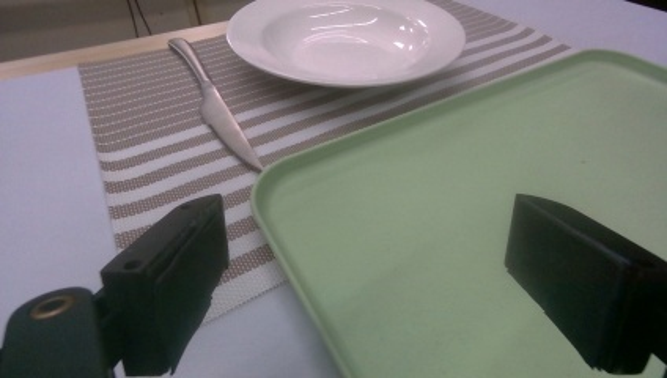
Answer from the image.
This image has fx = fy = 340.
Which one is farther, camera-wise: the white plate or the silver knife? the white plate
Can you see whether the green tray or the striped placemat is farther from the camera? the striped placemat
